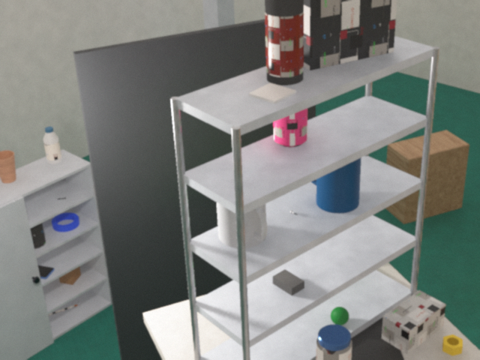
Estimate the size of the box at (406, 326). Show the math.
Physical size ≈ 14.2 cm
Endpoints: (387, 341), (439, 301)
Apparent size = sqrt((439 - 387)^2 + (341 - 301)^2) = 66 px
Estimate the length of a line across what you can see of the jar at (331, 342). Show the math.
Physical size ≈ 6.5 cm
Endpoints: (316, 342), (352, 342)
Apparent size = 352 - 316 = 36 px
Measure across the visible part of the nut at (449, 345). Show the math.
Physical size ≈ 3.9 cm
Endpoints: (442, 345), (462, 345)
Apparent size = 462 - 442 = 20 px
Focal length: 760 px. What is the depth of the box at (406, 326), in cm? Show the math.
Distance from the camera = focal length * physical size / apparent size = 760 * 14.2 / 66 = 163.5 cm
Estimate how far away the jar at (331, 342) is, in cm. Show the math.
Distance from the camera = focal length * physical size / apparent size = 760 * 6.5 / 36 = 137.2 cm
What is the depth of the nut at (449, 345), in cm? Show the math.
Distance from the camera = focal length * physical size / apparent size = 760 * 3.9 / 20 = 148.2 cm
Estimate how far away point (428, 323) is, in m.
1.578
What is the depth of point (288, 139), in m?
1.400
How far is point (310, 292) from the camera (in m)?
1.495
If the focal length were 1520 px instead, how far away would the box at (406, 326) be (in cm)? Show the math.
Distance from the camera = focal length * physical size / apparent size = 1520 * 14.2 / 66 = 327.0 cm
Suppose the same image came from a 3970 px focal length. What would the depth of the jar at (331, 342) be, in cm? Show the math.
Distance from the camera = focal length * physical size / apparent size = 3970 * 6.5 / 36 = 716.8 cm
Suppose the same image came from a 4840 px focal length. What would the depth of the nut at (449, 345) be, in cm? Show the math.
Distance from the camera = focal length * physical size / apparent size = 4840 * 3.9 / 20 = 943.8 cm
